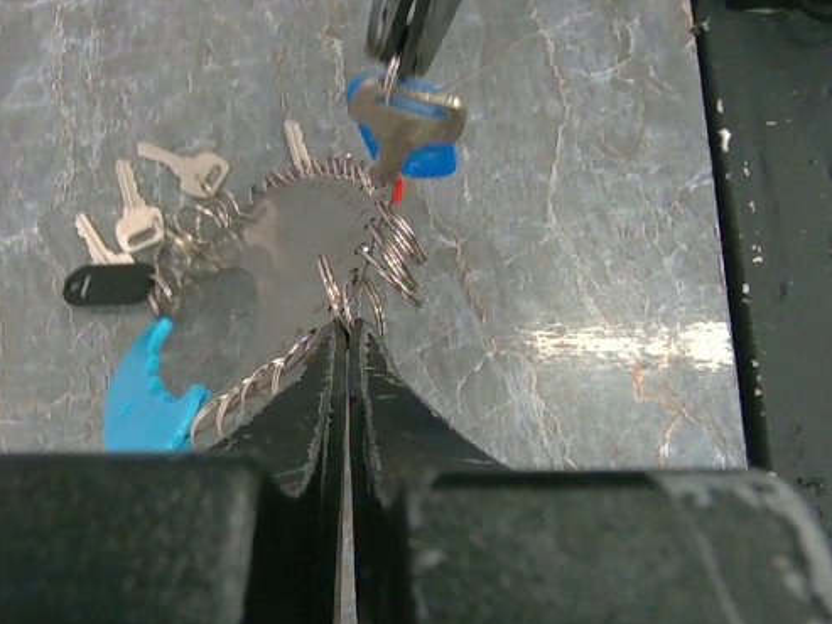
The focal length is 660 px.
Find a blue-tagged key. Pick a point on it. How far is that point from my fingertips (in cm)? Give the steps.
Where the fingertips would meet: pixel (349, 339), depth ≈ 14.9 cm
Blue-tagged key: pixel (409, 123), depth ≈ 13.0 cm
Ahead = object depth - fingertip depth = 13.0 - 14.9 = -1.9 cm
Right of the fingertips ≈ 1.2 cm
Down from the fingertips ≈ -4.5 cm
Distance = √(ahead² + right² + down²) = √((-1.9)² + 1.2² + (-4.5)²) = 5.0 cm
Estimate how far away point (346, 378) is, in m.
0.11
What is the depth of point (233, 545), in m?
0.03
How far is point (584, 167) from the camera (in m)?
0.31
